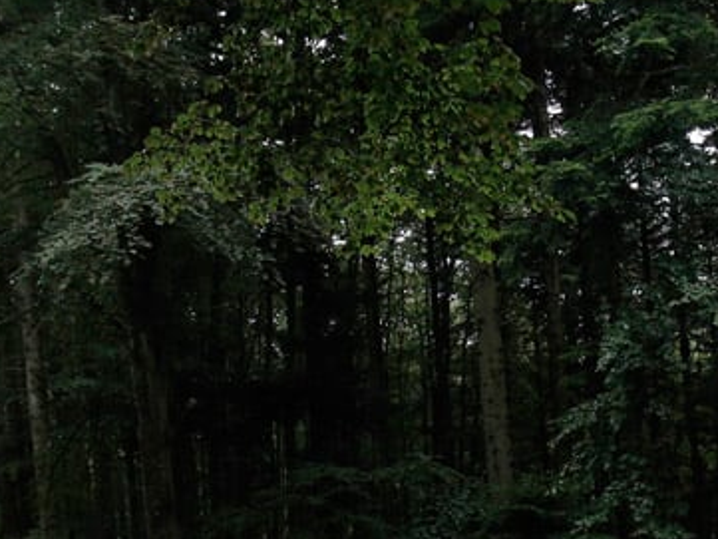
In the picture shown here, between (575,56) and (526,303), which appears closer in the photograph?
(575,56)

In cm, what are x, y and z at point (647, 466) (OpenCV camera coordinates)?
(442, 308, 1520)

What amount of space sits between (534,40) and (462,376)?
14.7 m

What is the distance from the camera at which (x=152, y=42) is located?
5.93 meters

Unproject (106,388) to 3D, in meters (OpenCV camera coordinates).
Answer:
(-5.39, 2.56, 20.33)

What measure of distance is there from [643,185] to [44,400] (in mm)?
11893

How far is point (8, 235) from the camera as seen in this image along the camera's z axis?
1747 centimetres

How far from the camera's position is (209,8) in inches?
624

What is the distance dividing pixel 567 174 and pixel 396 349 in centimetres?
1959

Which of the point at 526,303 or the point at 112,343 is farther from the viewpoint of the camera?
the point at 526,303

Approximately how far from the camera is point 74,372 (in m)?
20.1

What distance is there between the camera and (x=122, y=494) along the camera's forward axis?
30575 mm

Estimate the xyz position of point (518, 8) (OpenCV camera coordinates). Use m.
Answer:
(2.63, -4.30, 17.69)

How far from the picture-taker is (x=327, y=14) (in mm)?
5335

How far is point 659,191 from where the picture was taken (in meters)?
15.3

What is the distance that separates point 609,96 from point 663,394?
5452 millimetres

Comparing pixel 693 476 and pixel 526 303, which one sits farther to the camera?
pixel 526 303

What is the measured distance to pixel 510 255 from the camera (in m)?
18.2

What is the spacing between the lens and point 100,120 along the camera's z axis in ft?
53.8

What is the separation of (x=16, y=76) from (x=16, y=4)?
1.71 m

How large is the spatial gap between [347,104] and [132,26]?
10568 millimetres
